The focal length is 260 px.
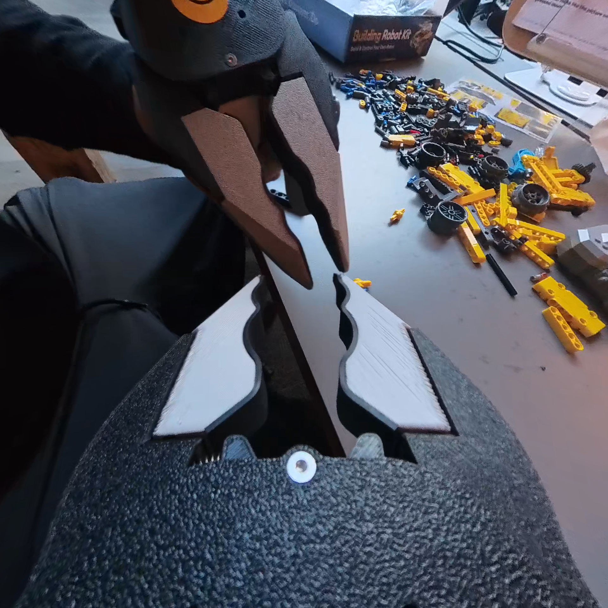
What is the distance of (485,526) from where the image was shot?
4.4 cm

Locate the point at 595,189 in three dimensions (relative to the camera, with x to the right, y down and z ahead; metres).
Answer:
(0.393, -0.154, 0.344)

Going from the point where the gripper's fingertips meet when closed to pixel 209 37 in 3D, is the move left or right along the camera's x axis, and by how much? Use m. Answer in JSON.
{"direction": "left", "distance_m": 0.043}

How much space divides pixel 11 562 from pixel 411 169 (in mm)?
493

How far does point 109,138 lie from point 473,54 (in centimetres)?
77.0

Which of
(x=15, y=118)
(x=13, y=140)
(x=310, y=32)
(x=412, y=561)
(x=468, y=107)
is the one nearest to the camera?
(x=412, y=561)

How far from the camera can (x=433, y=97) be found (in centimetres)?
41.7

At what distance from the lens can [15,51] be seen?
0.609ft

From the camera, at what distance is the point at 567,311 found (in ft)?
0.722

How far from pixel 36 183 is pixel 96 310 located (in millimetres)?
1382

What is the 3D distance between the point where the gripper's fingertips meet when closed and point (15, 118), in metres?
0.288

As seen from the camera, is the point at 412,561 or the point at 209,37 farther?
the point at 209,37

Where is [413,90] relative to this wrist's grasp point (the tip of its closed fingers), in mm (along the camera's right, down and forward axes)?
(184, -343, 273)

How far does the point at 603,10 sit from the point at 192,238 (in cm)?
69.6

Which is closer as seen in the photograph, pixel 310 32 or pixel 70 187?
pixel 70 187

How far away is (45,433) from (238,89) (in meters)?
0.287

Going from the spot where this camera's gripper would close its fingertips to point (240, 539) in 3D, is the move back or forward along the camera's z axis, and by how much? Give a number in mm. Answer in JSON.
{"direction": "back", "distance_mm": 110}

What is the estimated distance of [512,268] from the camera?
249 millimetres

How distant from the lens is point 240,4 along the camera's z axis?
12.0 cm

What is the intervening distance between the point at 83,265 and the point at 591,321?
0.504 metres

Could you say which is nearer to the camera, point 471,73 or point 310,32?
point 310,32

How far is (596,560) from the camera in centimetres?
14.2

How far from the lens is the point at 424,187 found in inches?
11.04

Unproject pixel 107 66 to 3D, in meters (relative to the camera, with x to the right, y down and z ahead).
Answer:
(-0.142, -0.171, 0.184)

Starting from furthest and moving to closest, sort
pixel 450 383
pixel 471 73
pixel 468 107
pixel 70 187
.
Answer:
pixel 471 73
pixel 468 107
pixel 70 187
pixel 450 383

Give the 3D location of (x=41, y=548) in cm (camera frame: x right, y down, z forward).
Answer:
(-18.0, 16.7, 17.5)

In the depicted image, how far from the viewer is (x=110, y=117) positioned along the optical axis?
20.2 centimetres
